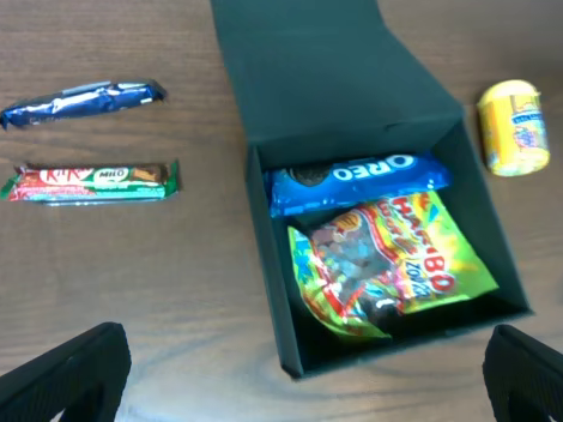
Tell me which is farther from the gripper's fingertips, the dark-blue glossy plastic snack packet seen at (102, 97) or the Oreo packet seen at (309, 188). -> the dark-blue glossy plastic snack packet
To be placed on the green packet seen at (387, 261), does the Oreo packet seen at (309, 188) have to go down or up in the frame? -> down
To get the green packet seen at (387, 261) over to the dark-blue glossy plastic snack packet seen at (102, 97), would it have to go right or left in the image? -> left
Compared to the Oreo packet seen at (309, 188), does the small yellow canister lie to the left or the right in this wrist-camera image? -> right
